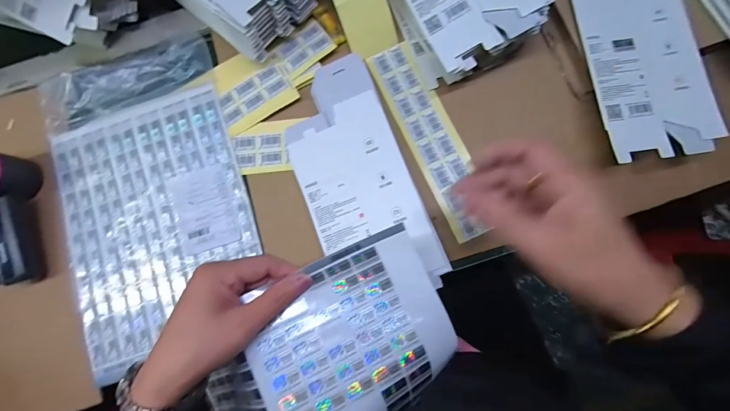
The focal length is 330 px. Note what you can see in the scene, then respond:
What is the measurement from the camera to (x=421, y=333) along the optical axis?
0.967 ft

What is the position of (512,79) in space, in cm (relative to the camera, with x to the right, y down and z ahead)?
(18.6, -15.9, 42.0)

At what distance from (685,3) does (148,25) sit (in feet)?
2.217

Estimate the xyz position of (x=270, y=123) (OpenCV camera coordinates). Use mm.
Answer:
(-120, -104, 423)

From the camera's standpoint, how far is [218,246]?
0.406 m

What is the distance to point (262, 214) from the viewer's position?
1.703 ft

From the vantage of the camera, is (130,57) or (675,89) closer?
(675,89)

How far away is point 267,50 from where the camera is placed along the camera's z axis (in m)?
0.428

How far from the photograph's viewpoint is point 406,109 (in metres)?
0.420

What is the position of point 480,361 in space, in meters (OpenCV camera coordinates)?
(0.140, 0.189, 0.406)

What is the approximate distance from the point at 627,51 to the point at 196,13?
533mm

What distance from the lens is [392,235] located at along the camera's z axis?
29.5 cm

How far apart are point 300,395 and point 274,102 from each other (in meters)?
0.328

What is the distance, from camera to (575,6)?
0.388 meters

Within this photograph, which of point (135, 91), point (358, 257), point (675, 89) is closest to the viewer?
point (358, 257)

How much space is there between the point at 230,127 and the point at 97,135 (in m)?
0.172

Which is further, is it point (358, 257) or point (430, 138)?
point (430, 138)

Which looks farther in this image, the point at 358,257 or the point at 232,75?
the point at 232,75

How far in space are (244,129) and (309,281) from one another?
231 millimetres

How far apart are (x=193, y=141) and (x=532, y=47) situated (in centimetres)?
44.4

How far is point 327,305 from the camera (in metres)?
0.299

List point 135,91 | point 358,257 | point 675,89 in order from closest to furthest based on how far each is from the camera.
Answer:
1. point 358,257
2. point 675,89
3. point 135,91

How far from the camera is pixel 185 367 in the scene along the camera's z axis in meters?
0.244
